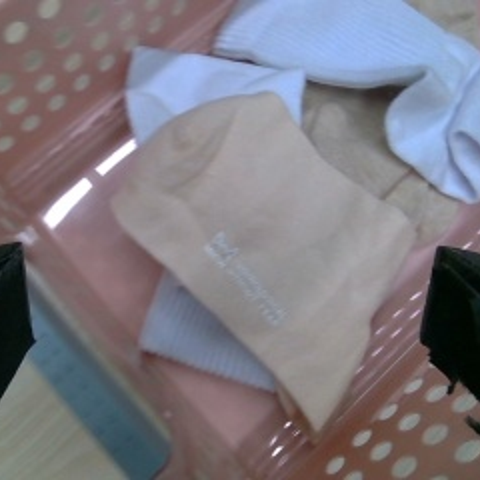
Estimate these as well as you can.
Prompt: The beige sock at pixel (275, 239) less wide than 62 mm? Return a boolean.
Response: False

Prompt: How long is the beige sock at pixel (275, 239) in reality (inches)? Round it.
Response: About 5 in

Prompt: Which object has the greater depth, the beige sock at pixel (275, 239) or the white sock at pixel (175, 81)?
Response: The white sock

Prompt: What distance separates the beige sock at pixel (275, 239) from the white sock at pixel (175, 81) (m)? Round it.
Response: About 0.09 m

